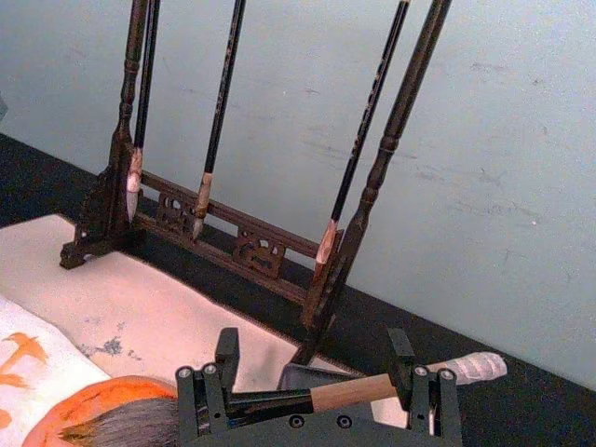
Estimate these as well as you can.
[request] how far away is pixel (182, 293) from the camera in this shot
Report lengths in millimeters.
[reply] I'd estimate 376 mm.
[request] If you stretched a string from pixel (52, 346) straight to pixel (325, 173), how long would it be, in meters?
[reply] My estimate is 0.330 m.
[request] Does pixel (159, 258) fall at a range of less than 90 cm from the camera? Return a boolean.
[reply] true
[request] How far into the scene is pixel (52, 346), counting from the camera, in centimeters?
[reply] Somewhere near 26.7 cm.
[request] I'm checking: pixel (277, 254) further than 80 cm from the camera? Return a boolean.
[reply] false
